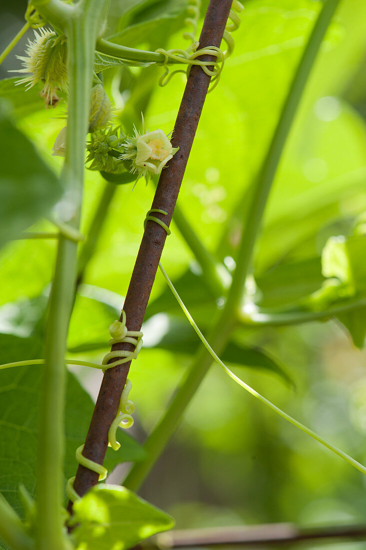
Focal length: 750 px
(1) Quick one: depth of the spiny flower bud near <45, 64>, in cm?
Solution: 22.7cm
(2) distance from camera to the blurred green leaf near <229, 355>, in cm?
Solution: 32.7cm
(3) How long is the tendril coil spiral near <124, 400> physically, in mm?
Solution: 57mm
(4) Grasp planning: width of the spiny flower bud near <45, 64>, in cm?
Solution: 1.6cm
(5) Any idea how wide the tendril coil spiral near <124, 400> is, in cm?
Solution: 1.4cm
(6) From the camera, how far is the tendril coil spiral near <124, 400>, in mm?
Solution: 219mm
